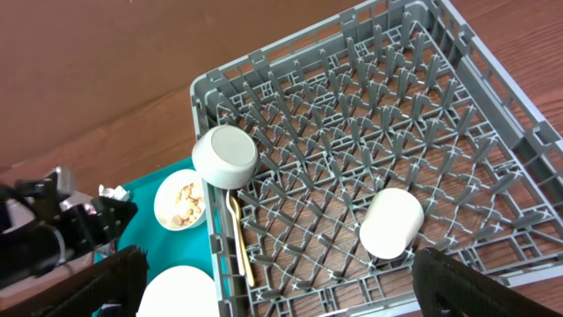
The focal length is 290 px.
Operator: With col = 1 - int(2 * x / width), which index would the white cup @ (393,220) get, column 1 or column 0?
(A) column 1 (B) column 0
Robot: B
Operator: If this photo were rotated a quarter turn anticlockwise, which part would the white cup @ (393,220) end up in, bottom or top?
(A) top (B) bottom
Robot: A
